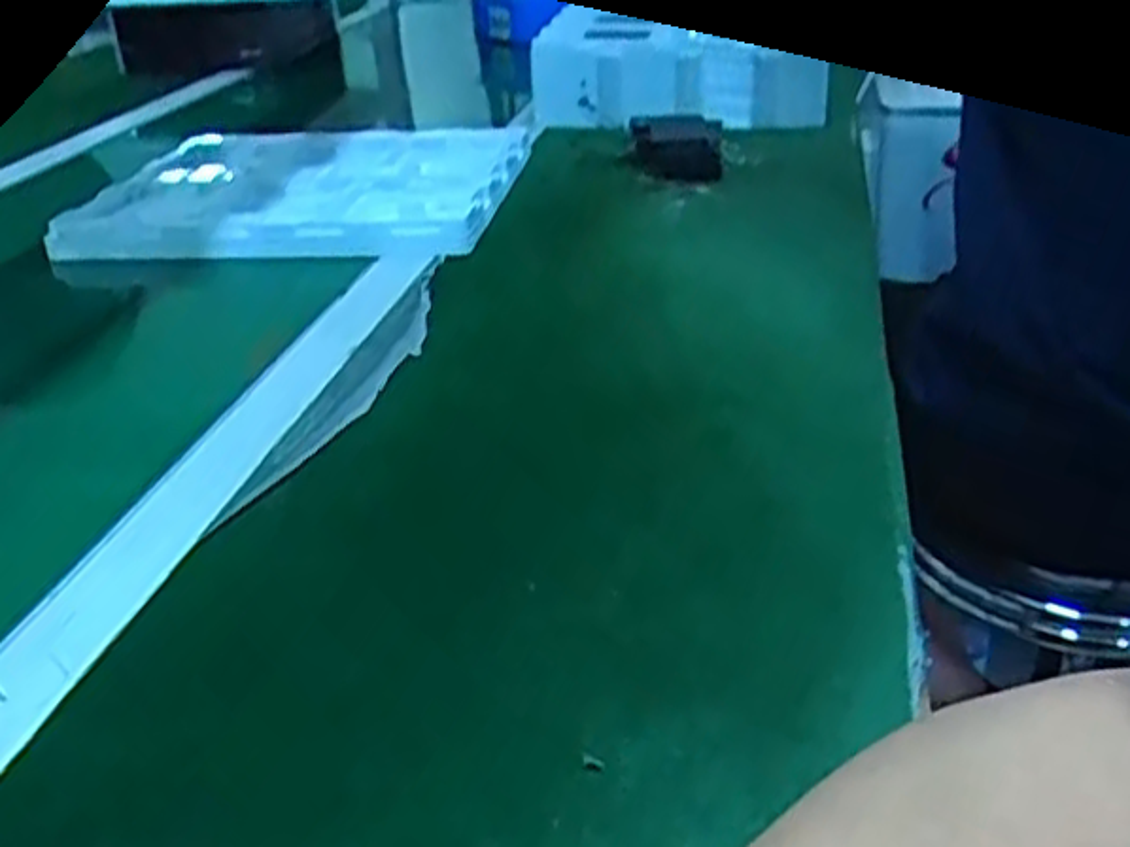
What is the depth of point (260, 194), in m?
0.910
